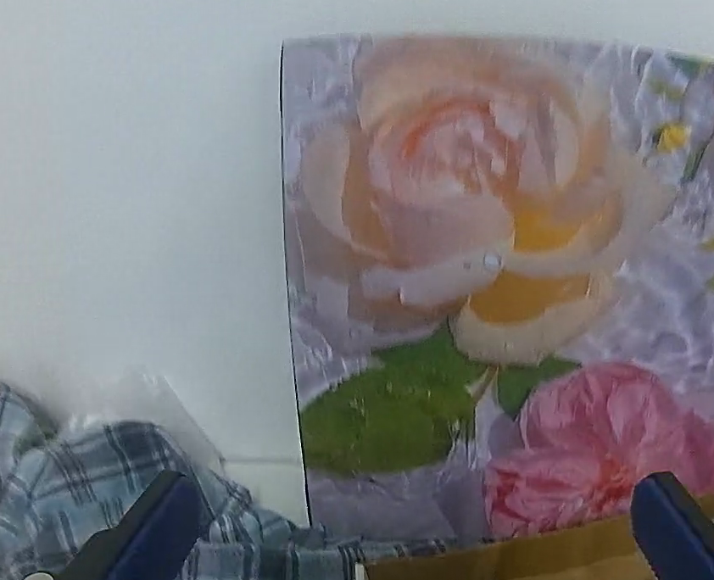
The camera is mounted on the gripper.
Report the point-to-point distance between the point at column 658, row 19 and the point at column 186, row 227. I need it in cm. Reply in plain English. I'd say 31.5 cm.
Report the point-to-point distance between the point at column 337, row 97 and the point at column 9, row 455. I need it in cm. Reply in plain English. I'd say 31.1 cm.
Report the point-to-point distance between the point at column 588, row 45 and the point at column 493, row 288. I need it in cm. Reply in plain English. I'd say 14.5 cm.
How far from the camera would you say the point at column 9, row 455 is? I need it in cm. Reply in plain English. 28.5 cm, roughly.
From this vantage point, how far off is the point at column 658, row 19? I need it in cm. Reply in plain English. It's roughly 23.9 cm from the lens.
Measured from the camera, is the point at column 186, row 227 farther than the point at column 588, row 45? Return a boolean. true
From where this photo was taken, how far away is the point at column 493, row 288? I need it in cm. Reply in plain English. I'd estimate 26.9 cm.
